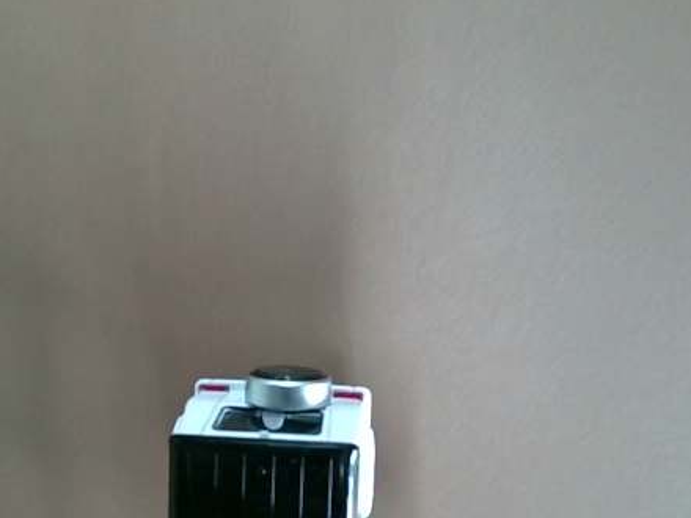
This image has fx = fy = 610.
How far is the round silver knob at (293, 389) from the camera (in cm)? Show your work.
Physical size ≈ 2.0 cm
Opposite edges: (245, 389), (330, 389)
Size in the image = 330 - 245 = 85 px
Distance = focal length × physical size / size in the image = 610 × 2.0 / 85 = 14.4 cm
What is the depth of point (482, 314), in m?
0.20
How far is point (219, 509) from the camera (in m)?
0.14
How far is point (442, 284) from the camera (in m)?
0.20
